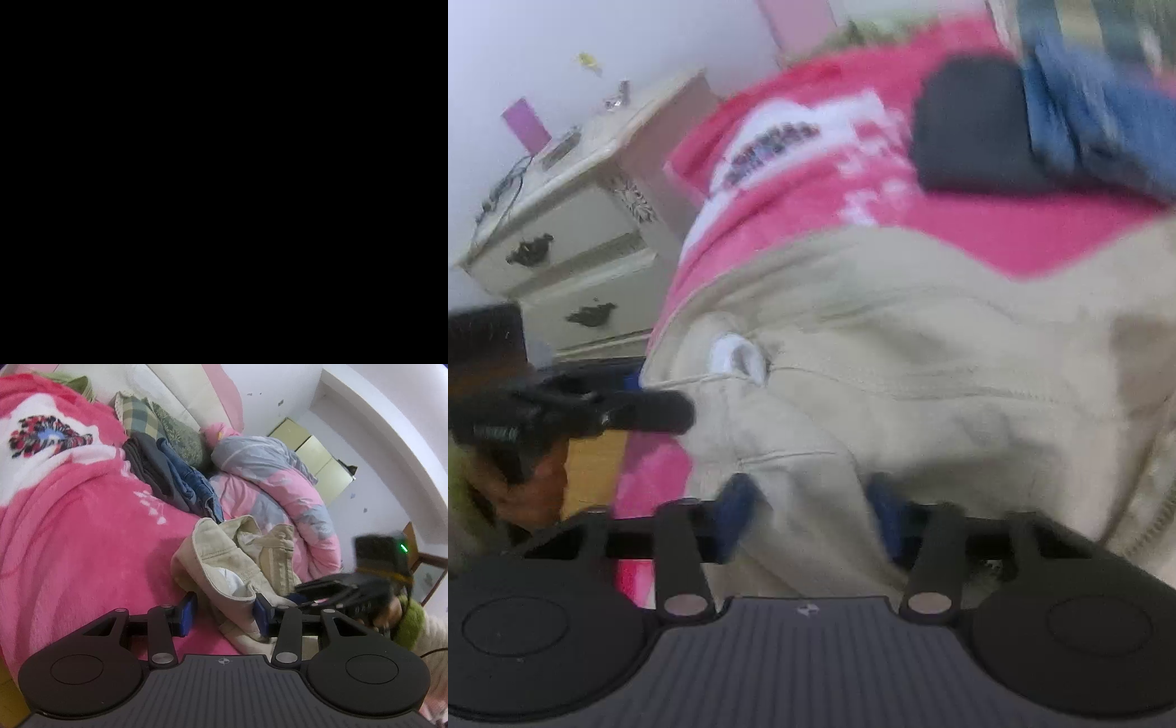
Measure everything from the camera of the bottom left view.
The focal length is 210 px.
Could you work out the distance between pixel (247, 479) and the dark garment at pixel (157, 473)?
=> 54.3cm
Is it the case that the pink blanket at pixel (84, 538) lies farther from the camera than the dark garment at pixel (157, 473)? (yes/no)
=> no
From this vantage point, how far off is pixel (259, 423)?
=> 172.0cm
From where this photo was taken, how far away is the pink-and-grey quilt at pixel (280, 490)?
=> 76.0cm
